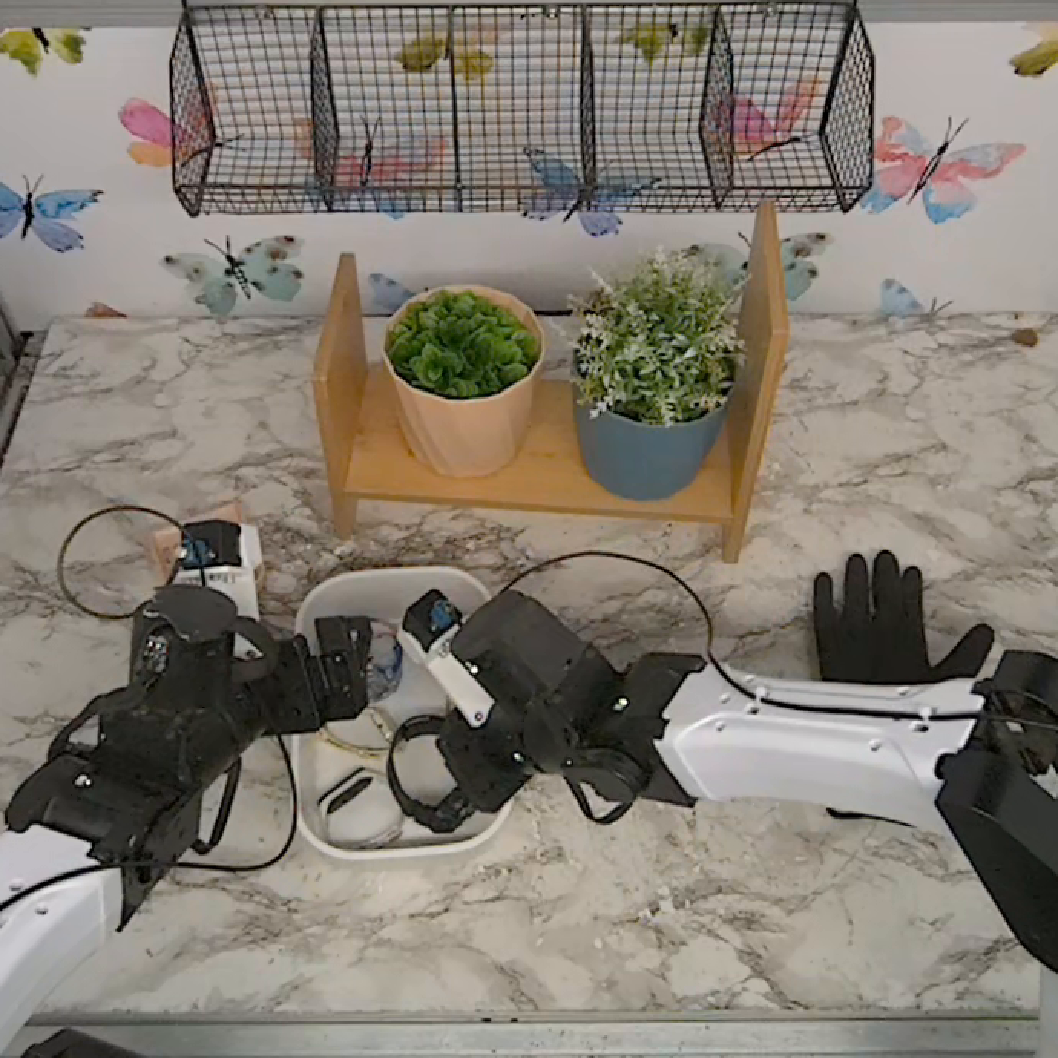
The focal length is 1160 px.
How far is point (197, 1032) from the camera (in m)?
0.828
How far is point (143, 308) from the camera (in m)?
1.251
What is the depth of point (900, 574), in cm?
102.8
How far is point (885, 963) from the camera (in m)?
0.836
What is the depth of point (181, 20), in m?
0.934
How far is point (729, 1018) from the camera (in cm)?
82.7
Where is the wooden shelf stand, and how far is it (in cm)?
(370, 471), 102.2 cm
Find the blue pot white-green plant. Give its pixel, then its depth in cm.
(655, 354), 89.8 cm
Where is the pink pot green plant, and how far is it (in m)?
(462, 359), 0.946 m
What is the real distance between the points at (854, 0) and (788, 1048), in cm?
80.0
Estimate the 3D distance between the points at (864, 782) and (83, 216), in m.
0.925
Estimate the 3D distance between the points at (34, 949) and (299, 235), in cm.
81.5
